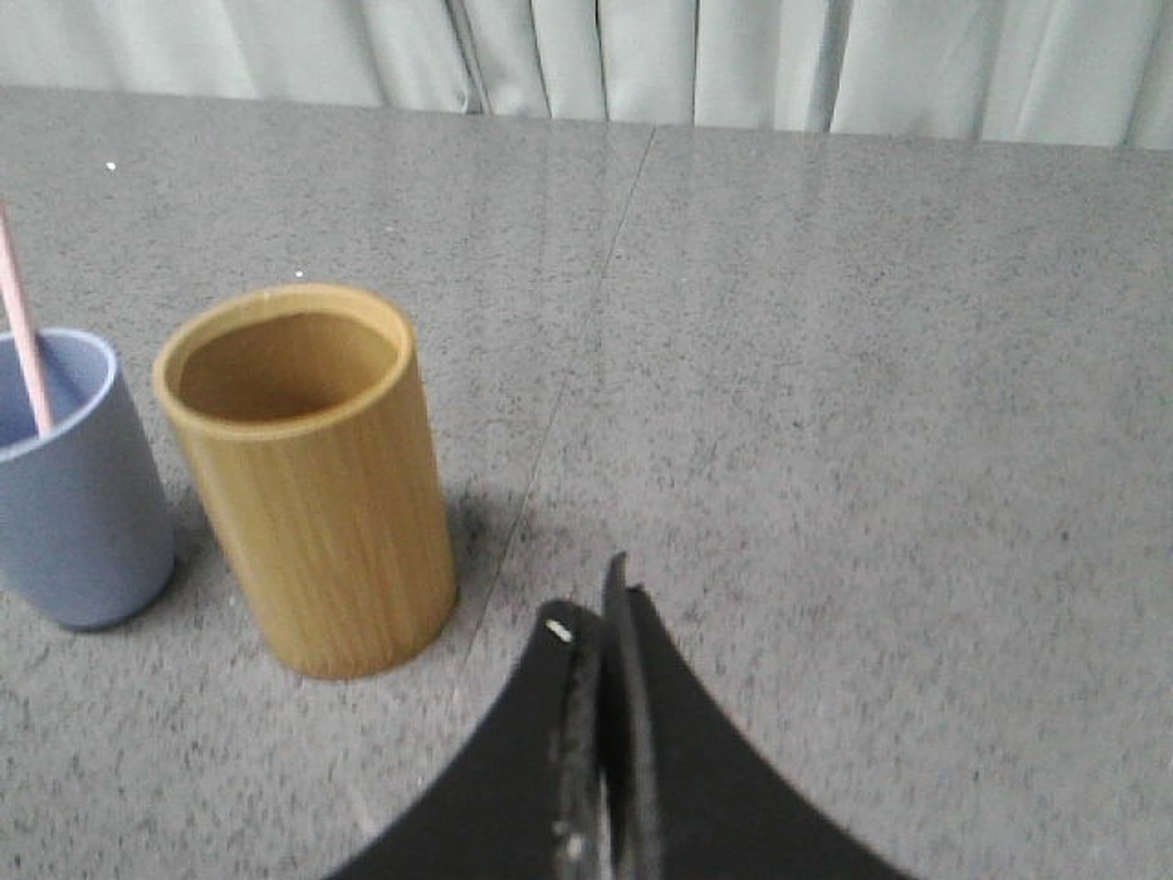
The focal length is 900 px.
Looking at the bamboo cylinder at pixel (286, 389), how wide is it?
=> ~7.6 cm
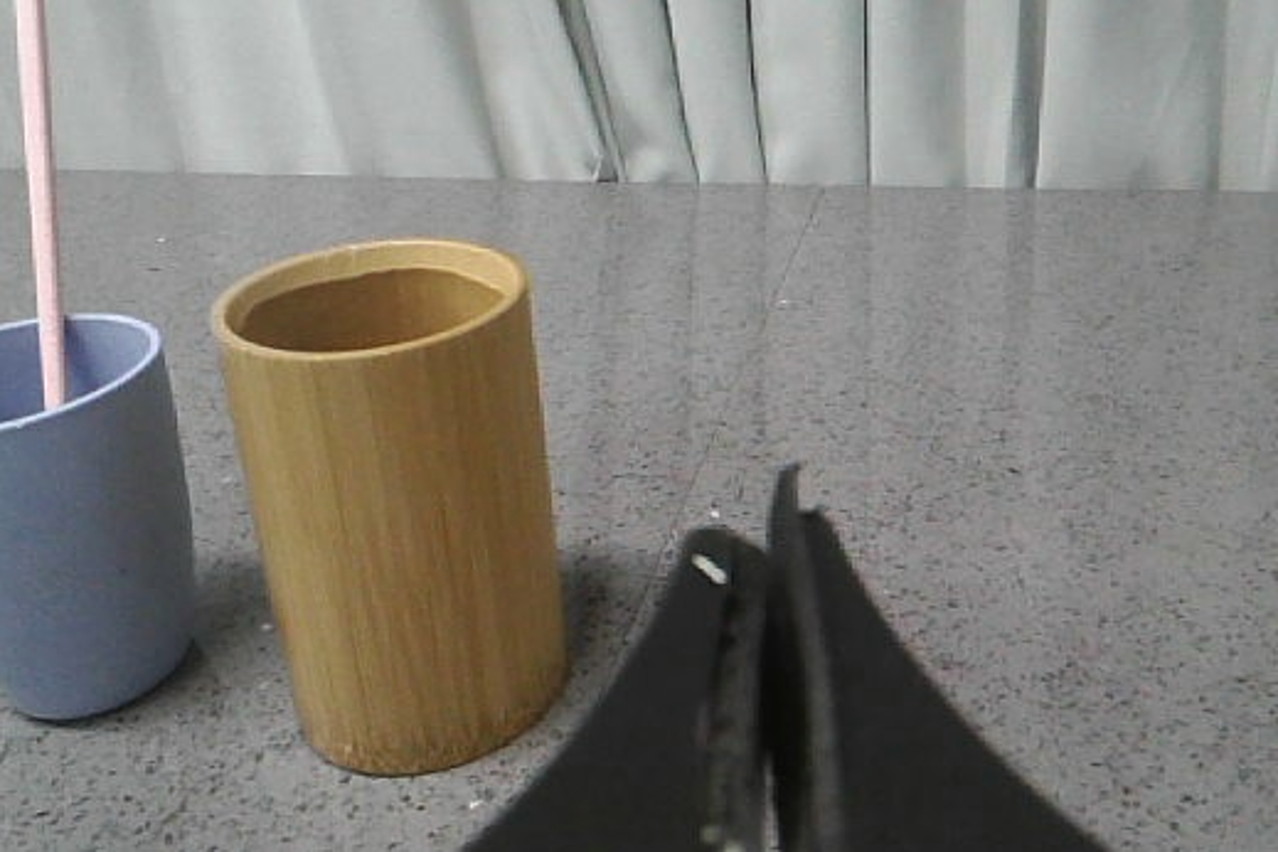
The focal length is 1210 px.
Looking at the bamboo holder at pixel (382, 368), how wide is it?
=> ~7.6 cm
